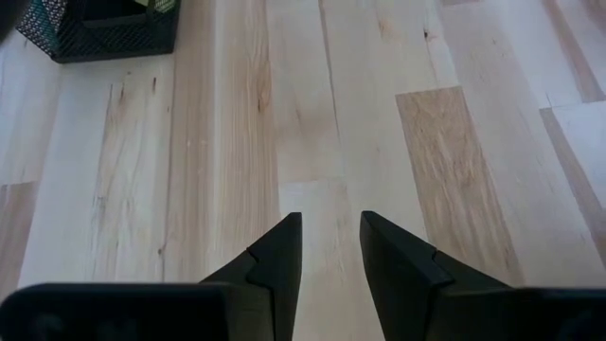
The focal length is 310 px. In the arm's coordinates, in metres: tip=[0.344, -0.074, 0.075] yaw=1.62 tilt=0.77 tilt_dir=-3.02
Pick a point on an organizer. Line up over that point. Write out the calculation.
Organizer: at (99, 34)
Going straight down, the gripper lands at: (333, 261)
Error right in the image ≈ -0.171 m
Error up in the image ≈ 0.168 m
Image right, in the arm's axes = (cos(yaw), sin(yaw)) = (cos(1.62), sin(1.62)) = (-0.049, 0.999)
Image up, in the arm's axes = (-sin(yaw), cos(yaw)) = (-0.999, -0.049)
Move = error right * image right + error up * image up = -0.171 * (-0.049, 0.999) + 0.168 * (-0.999, -0.049) = (-0.159, -0.179) m
Goal = tip + move = (0.344, -0.074) + (-0.159, -0.179) = (0.185, -0.253) m
Length of the move = sqrt((-0.159)^2 + (-0.179)^2) = 0.239 m
Lined up already (within 0.02 m)? 0.239 >= 0.02, so no
